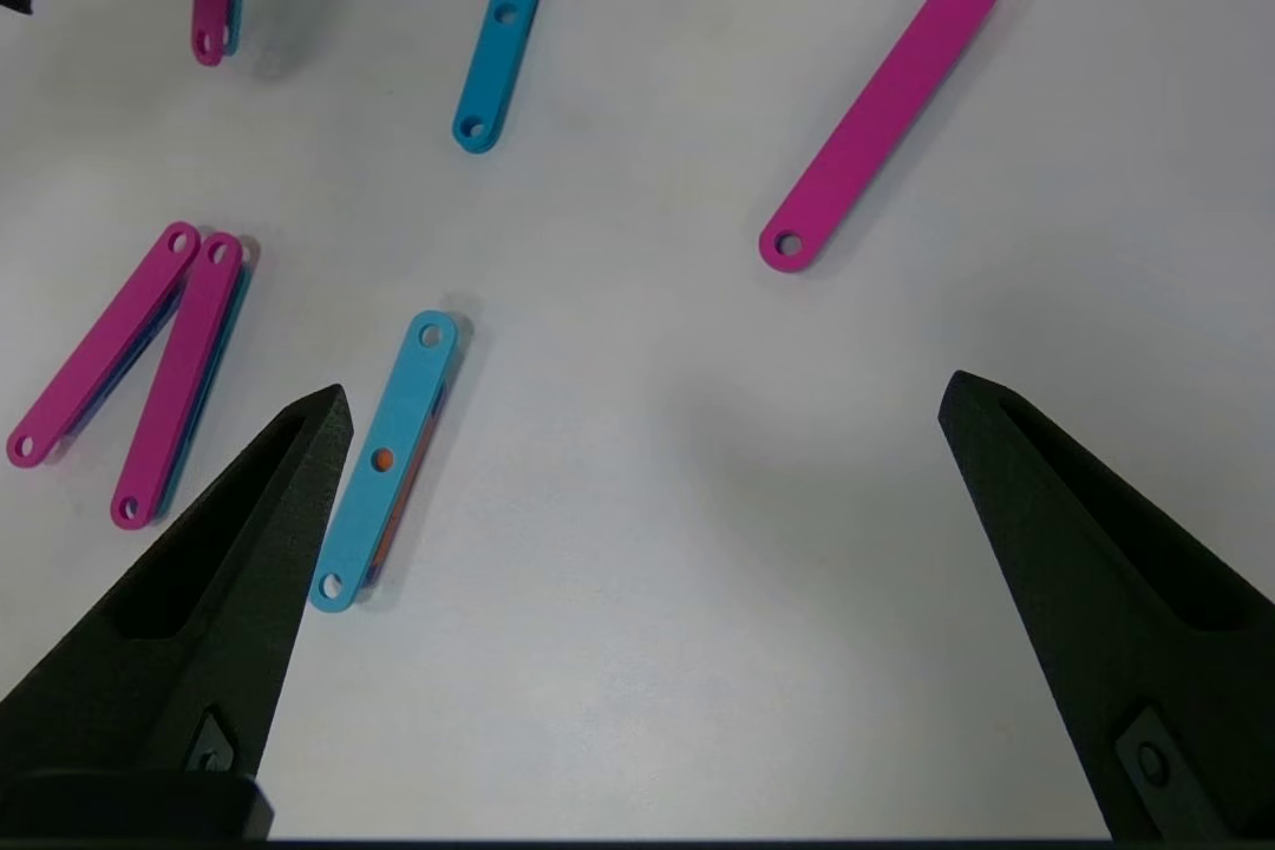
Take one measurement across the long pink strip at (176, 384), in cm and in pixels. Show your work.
Physical size ≈ 12.8 cm
Endpoints: (127, 528), (228, 235)
Size in pixels = √((228 - 127)² + (528 - 235)²) = 310 px
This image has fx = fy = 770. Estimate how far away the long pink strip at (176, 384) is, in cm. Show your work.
Depth = focal length · physical size / size in pixels = 770 · 12.8 / 310 = 31.8 cm
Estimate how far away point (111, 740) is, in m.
0.067
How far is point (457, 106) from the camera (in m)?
0.307
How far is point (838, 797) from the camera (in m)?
0.241
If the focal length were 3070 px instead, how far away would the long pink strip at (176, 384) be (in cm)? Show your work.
Depth = focal length · physical size / size in pixels = 3070 · 12.8 / 310 = 126.8 cm
